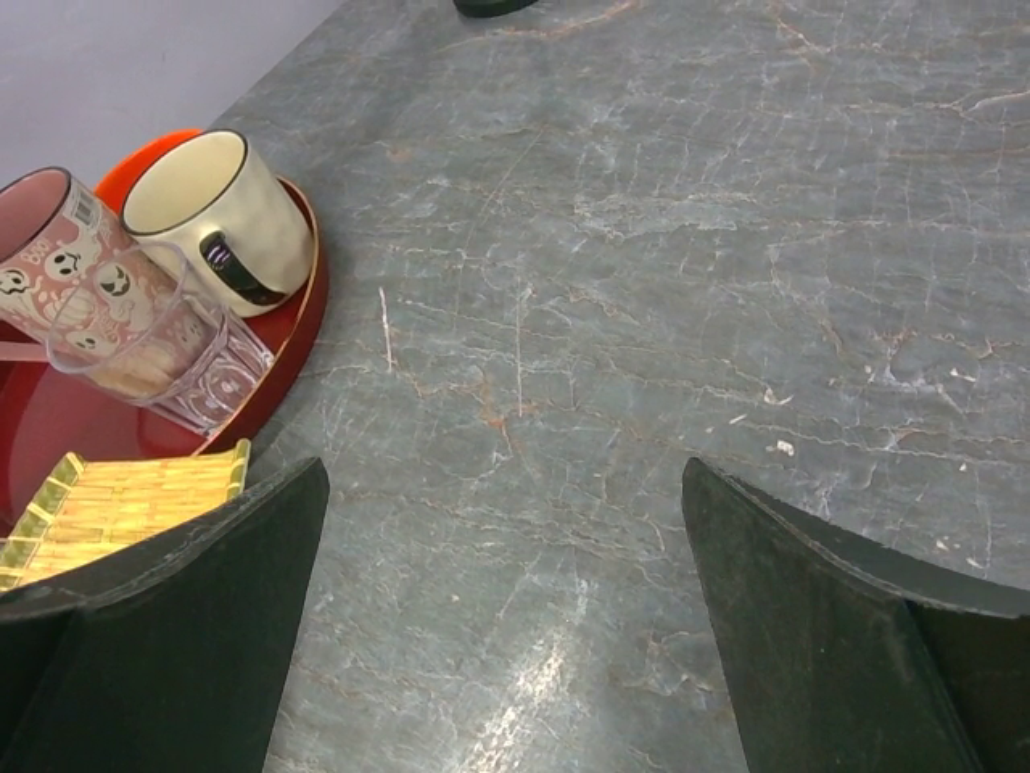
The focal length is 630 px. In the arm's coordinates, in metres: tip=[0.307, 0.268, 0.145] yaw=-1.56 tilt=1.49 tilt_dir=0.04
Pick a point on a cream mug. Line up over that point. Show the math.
Cream mug: at (263, 253)
Where the gripper would land: (608, 620)
Offset right in the image ≈ -0.181 m
Offset up in the image ≈ 0.218 m
Image right, in the arm's axes = (cos(yaw), sin(yaw)) = (cos(-1.56), sin(-1.56)) = (0.011, -1.000)
Image up, in the arm's axes = (-sin(yaw), cos(yaw)) = (1.000, 0.011)
Move = offset right × image right + offset up × image up = -0.181 × (0.011, -1.000) + 0.218 × (1.000, 0.011) = (0.216, 0.183) m
Goal = tip + move = (0.307, 0.268) + (0.216, 0.183) = (0.523, 0.451) m
Distance to move = √(0.216² + 0.183²) = 0.283 m
Lined up before moving (within 0.02 m)? 0.283 ≥ 0.02, so no
